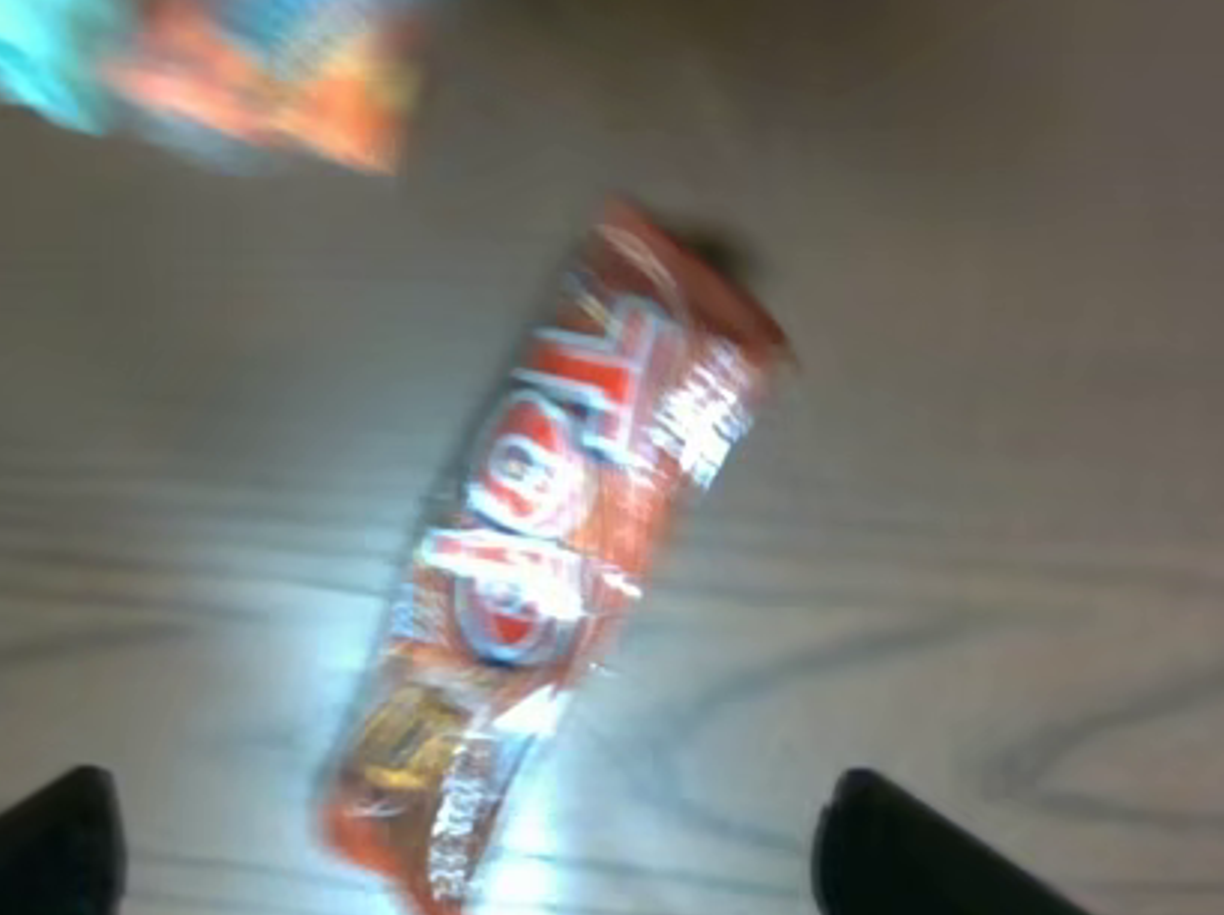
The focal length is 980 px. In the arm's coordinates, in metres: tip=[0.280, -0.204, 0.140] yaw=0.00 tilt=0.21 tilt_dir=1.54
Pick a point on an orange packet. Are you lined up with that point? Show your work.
Orange packet: at (617, 420)
Spot straight below the gripper: (465, 483)
Offset right in the picture ≈ 0.033 m
Offset up in the picture ≈ 0.017 m
Picture right, in the arm's axes = (cos(yaw), sin(yaw)) = (cos(0.00), sin(0.00)) = (1.000, 0.000)
Picture up, in the arm's axes = (-sin(yaw), cos(yaw)) = (0.000, 1.000)
Move = offset right × picture right + offset up × picture up = 0.033 × (1.000, 0.000) + 0.017 × (0.000, 1.000) = (0.033, 0.017) m
New position = tip + move = (0.280, -0.204) + (0.033, 0.017) = (0.313, -0.187) m
Length of the move = √(0.033² + 0.017²) = 0.037 m
Lined up (within 0.02 m)? 0.037 ≥ 0.02, so no
